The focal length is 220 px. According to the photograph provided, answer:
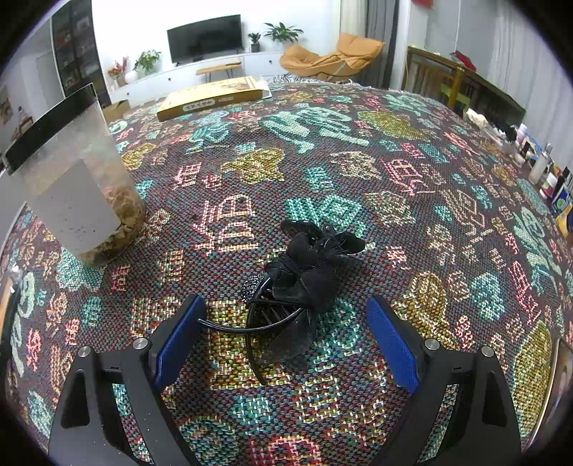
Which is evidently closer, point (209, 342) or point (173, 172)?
point (209, 342)

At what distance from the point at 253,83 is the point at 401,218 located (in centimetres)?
35.7

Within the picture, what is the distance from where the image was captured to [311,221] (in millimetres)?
154

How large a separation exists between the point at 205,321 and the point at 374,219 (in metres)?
0.133

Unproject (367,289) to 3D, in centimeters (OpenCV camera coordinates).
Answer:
(5.0, 3.1, 12.2)

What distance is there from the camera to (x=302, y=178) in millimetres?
186

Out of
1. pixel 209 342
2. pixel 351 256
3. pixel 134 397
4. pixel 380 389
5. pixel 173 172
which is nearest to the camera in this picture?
pixel 134 397

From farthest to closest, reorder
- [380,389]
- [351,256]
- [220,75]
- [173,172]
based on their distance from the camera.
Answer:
[220,75]
[173,172]
[351,256]
[380,389]

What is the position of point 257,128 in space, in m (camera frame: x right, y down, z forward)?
(-0.031, -0.132, 0.244)

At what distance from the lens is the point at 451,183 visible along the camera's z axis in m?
0.189

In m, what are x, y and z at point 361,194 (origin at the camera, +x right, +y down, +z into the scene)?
(0.065, -0.036, 0.173)

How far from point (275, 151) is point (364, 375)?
20.4 centimetres

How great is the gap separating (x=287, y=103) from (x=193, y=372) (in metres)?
0.356

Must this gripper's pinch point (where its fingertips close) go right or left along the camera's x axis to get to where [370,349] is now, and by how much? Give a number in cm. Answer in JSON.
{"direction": "right", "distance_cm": 4.5}

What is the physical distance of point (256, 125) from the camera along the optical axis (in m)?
0.249

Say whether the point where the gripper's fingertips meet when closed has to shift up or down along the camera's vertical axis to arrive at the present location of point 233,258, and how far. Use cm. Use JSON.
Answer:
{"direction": "up", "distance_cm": 2.3}

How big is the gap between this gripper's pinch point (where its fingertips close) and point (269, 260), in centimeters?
2.6

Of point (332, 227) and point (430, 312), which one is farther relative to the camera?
point (332, 227)

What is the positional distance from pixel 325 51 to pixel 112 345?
3.002 meters

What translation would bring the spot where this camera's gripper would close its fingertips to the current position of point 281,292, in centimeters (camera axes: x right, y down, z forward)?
(-0.2, -0.9, -2.2)

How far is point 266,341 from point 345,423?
6.2 cm

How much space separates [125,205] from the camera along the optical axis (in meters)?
0.136

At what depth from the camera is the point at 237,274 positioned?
132 mm

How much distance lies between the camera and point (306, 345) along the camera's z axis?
0.104 meters

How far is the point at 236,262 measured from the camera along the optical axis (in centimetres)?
13.7

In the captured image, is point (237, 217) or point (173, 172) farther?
point (173, 172)

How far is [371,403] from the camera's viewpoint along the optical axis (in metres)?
0.082
